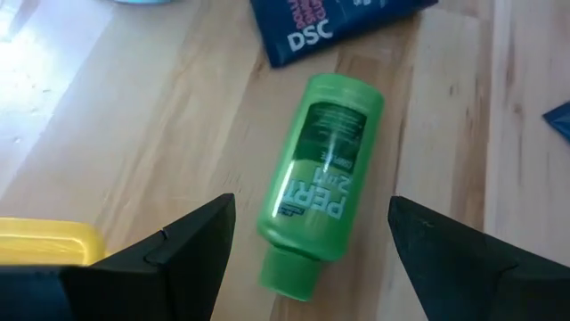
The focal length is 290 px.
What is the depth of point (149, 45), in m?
0.17
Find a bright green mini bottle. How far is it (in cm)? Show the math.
Location: (321, 178)
Endpoints: (284, 295), (348, 76)
Apparent span = √((348 − 284)² + (295 − 76)²) = 228 px
Actual span ≈ 9.7 cm
Distance from the camera = focal length × actual span ÷ apparent span = 290 × 9.7 ÷ 228 = 12.3 cm
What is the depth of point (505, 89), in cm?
16.4
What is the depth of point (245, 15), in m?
0.17
